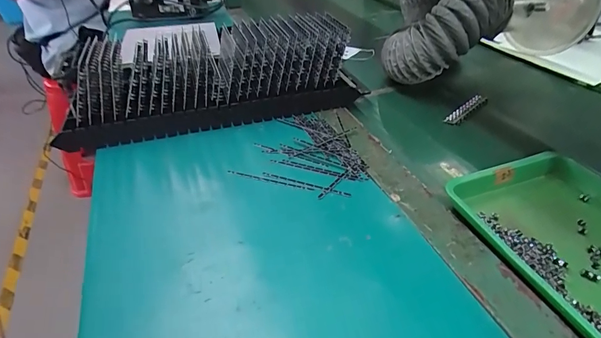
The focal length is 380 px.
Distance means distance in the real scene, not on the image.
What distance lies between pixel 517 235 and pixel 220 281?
281mm

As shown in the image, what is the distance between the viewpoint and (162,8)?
93.8cm

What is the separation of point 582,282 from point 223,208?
335 millimetres

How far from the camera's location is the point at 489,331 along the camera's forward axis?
288mm

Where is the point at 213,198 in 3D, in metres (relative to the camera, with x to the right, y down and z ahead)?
(-0.095, 0.032, 0.412)

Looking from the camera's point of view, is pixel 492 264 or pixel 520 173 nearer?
pixel 492 264

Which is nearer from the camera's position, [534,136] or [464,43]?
[464,43]

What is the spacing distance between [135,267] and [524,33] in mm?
767

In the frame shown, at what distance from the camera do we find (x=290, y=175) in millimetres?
447

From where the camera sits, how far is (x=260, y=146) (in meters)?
0.497

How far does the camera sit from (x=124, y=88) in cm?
55.5

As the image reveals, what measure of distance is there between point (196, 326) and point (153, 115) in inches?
12.12

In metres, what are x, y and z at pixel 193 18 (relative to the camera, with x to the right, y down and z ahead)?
(-0.273, -0.386, 0.964)

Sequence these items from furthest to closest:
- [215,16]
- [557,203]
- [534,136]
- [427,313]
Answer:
[215,16] > [534,136] > [557,203] > [427,313]

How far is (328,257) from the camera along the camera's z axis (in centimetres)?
34.7

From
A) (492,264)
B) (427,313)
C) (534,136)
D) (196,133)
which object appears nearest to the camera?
(427,313)

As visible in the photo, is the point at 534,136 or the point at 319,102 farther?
the point at 534,136

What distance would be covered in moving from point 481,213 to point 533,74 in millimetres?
490

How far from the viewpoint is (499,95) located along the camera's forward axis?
648 millimetres

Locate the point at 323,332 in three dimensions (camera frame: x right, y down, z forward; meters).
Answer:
(0.018, 0.125, 0.287)

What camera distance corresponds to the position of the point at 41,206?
5.134 feet

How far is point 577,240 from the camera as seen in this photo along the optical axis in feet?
1.165

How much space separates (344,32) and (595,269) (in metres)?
0.411
